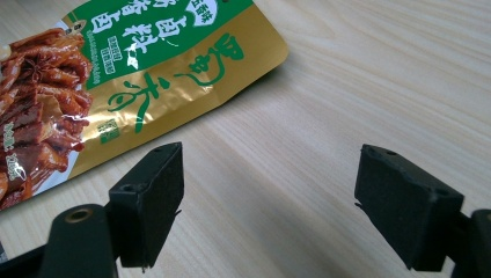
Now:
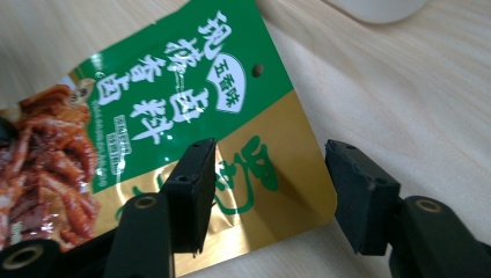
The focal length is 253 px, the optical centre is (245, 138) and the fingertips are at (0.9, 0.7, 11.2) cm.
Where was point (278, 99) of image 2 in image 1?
[242, 9]
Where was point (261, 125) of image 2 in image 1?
[230, 26]
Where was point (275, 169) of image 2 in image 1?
[241, 47]
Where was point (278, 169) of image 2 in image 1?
[243, 47]
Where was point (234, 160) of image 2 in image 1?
[208, 52]
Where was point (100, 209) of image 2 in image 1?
[93, 99]
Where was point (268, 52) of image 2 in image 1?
out of view
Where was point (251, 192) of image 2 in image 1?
[222, 66]
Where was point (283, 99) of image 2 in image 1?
[245, 8]
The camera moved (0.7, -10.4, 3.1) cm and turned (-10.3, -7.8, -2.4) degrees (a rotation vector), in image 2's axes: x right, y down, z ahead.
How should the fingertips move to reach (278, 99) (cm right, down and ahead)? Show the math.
In image 1: (242, 9)
Lens distortion: small
Corrected for the turn = (242, 9) rotated by (10.3, 7.8, 2.4) degrees = (286, -56)
Disparity in y = -56 - 99 = -155 px
Pixels from centre = -56 - 138 = -194 px
Depth = (focal length · move down - pixels from centre · move ahead) / disparity = (253 · (-10.4) - (-194) · 3.1) / (-155) = (-2631.2 - (-601.4)) / (-155) = -2029.8 / (-155) = 13.1 cm
Right of the camera = (x - centre x) · depth / focal length = (278 - 245) · 13.1 / 253 = 1.7 cm
Down from the camera = (y - centre y) · depth / focal length = (99 - 138) · 13.1 / 253 = -2.0 cm
Offset = (right, down, depth) - fingertips = (1.7, -2.0, 13.1) - (0.9, 0.7, 11.2) = (0.8, -2.7, 1.9) cm
If I closed now, would that point be between the fingertips? no
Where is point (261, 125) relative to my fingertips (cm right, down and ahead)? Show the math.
In image 1: (230, 26)
Lens distortion: small
Corrected for the turn = (230, 26) rotated by (10.3, 7.8, 2.4) degrees = (271, -34)
Disparity in y = -34 - 125 = -159 px
Pixels from centre = -34 - 138 = -172 px
Depth = (focal length · move down - pixels from centre · move ahead) / disparity = (253 · (-10.4) - (-172) · 3.1) / (-159) = (-2631.2 - (-533.2)) / (-159) = -2098 / (-159) = 13.2 cm
Right of the camera = (x - centre x) · depth / focal length = (261 - 245) · 13.2 / 253 = 0.8 cm
Down from the camera = (y - centre y) · depth / focal length = (125 - 138) · 13.2 / 253 = -0.7 cm
Offset = (right, down, depth) - fingertips = (0.8, -0.7, 13.2) - (0.9, 0.7, 11.2) = (-0.1, -1.4, 2.0) cm
If I closed now, would that point be between the fingertips? no
